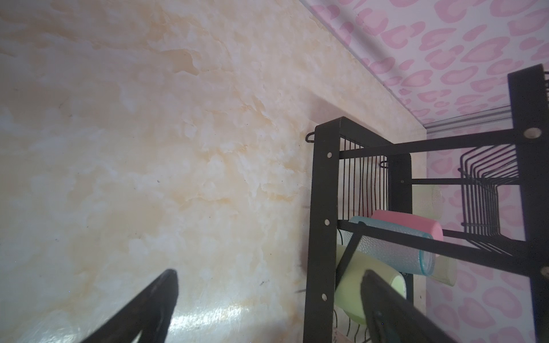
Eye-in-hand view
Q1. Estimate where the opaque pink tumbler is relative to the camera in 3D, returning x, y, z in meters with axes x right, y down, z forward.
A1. (0.286, 0.090, 0.340)

